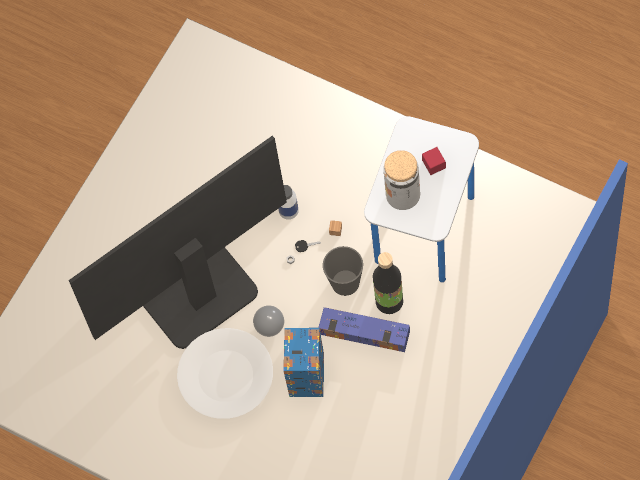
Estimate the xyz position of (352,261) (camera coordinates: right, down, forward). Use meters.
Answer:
(0.070, 0.046, 4.883)

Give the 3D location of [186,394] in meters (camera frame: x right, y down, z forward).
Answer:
(-0.282, 0.327, 4.818)

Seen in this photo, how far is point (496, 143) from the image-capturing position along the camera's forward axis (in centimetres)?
571.4

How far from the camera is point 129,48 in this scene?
5892 mm

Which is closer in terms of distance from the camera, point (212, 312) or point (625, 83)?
point (212, 312)

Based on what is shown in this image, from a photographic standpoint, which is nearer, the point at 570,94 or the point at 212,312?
the point at 212,312

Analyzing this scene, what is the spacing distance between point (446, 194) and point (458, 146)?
11.3 centimetres

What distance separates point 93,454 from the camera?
4.798 meters

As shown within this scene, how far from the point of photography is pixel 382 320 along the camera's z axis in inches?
190.36

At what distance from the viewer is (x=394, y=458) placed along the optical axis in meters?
4.751

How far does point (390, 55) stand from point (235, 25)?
41.3 cm

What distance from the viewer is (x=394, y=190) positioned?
4606 mm

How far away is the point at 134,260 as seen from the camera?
15.006 ft

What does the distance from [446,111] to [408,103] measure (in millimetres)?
99

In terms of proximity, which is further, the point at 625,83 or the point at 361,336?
the point at 625,83

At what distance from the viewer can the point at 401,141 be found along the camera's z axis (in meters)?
4.756

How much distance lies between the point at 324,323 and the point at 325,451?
0.903 ft
